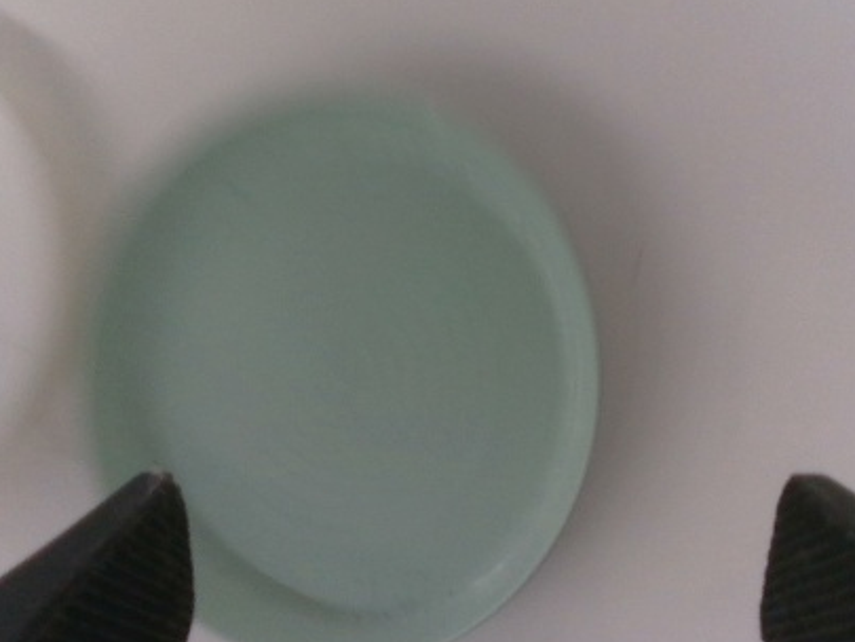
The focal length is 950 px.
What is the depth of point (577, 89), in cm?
31.1
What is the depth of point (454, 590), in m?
0.310
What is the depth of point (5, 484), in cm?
36.9
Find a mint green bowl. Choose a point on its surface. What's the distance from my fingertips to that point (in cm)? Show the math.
Where the fingertips would meet: at (469, 562), depth ≈ 11.9 cm
Mint green bowl: at (347, 351), depth ≈ 32.4 cm
Forward = object depth − fingertip depth = 32.4 − 11.9 = 20.5 cm
Right of the fingertips ≈ -2.9 cm
Down from the fingertips ≈ -1.6 cm
Distance = √(forward² + right² + down²) = √(20.5² + (-2.9)² + (-1.6)²) = 20.8 cm
